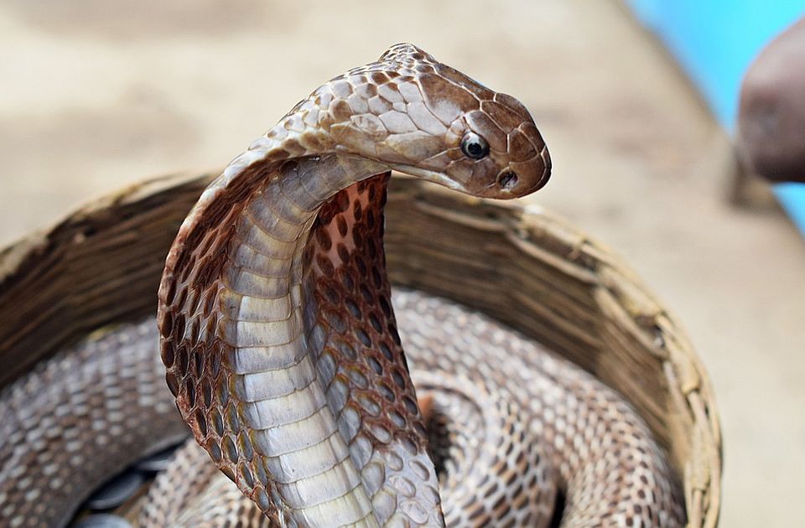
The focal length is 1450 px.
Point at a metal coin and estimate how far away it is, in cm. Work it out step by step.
Location: (116, 491)
Opposite edges: (87, 507), (142, 475)
Size in pixels = √((142 − 87)² + (507 − 475)²) = 64 px
Real size ≈ 2.3 cm
Depth = focal length × real size ÷ size in pixels = 1450 × 2.3 ÷ 64 = 52.1 cm
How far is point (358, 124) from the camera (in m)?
0.288
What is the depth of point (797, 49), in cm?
41.9
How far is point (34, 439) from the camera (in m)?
0.506
